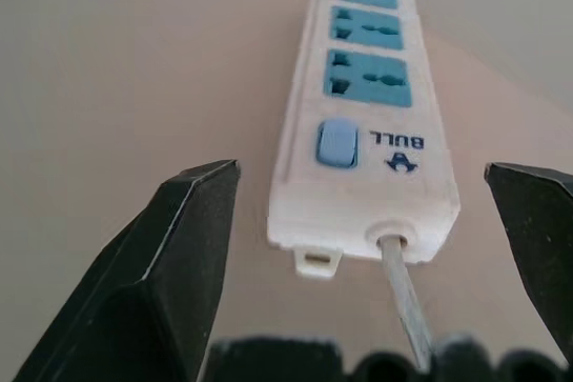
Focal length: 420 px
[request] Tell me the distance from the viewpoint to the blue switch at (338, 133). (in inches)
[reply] 5.3
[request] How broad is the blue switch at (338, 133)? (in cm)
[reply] 1.3
